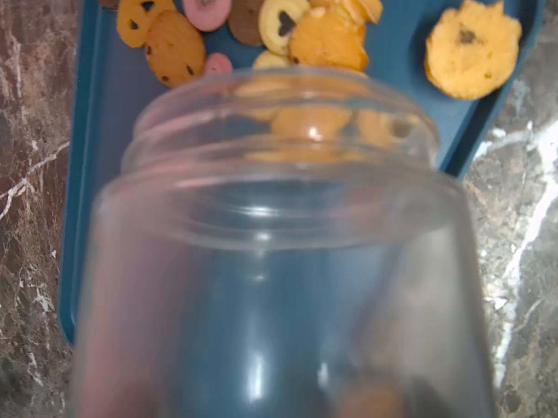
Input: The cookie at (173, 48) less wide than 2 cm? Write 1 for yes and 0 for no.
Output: 0
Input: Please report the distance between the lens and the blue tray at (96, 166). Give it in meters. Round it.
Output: The depth is 0.26 m.
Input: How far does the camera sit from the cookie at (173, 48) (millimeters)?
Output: About 194 mm.
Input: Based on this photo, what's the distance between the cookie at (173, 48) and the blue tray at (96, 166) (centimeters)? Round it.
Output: Best guess: 12 cm.
